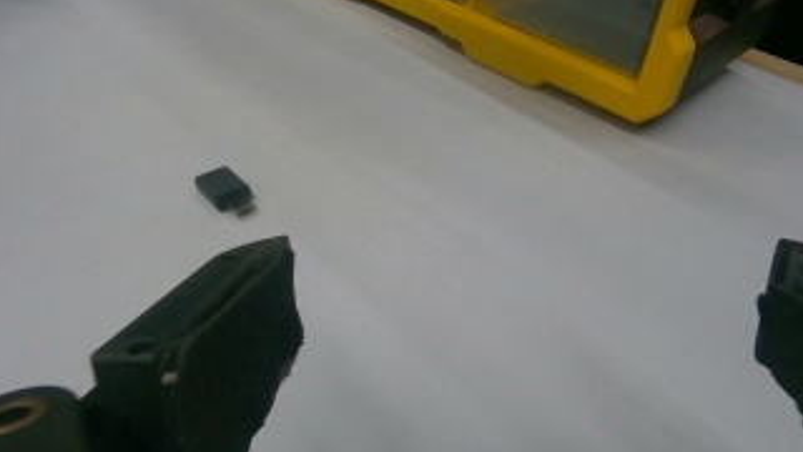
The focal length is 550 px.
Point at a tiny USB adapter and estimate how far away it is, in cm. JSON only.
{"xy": [227, 192], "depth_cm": 21.3}
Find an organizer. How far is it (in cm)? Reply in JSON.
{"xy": [613, 16], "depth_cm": 27.8}
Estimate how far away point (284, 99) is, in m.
0.284
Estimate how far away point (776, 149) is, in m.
0.300
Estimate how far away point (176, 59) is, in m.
0.304
